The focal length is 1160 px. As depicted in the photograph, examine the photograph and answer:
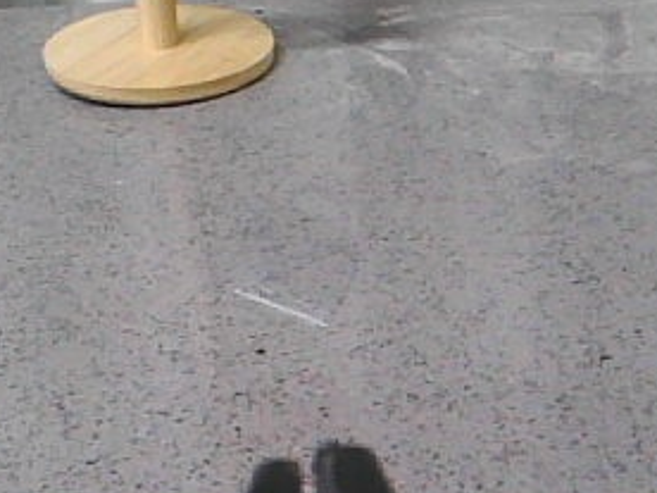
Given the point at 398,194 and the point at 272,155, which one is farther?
the point at 272,155

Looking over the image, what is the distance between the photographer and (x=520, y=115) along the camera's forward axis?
55.7 centimetres

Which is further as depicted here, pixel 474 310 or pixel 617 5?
pixel 617 5

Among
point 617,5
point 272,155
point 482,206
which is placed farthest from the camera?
point 617,5

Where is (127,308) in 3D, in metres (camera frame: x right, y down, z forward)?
(-0.072, 0.022, 0.418)

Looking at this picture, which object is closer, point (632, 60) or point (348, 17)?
point (632, 60)

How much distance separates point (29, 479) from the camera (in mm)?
336

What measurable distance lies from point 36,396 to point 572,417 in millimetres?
168

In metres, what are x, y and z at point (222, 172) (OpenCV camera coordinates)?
(-0.047, -0.033, 0.518)

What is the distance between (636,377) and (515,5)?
15.36 inches

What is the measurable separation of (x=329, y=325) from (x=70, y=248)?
12.2 cm

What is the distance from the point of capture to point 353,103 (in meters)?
0.58

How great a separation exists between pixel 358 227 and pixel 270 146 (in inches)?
3.64

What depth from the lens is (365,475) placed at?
4.30 inches

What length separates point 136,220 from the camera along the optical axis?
18.88 inches

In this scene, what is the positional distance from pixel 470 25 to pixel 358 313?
1.055 ft

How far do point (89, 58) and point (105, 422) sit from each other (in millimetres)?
309

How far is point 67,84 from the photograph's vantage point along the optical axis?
0.60 m

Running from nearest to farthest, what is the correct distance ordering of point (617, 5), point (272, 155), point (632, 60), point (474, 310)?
point (474, 310), point (272, 155), point (632, 60), point (617, 5)

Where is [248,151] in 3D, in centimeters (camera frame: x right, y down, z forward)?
(-3.7, -4.4, 53.7)

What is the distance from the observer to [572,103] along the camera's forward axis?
22.26 inches

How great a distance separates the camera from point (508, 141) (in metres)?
0.53

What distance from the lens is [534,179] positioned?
0.49 m
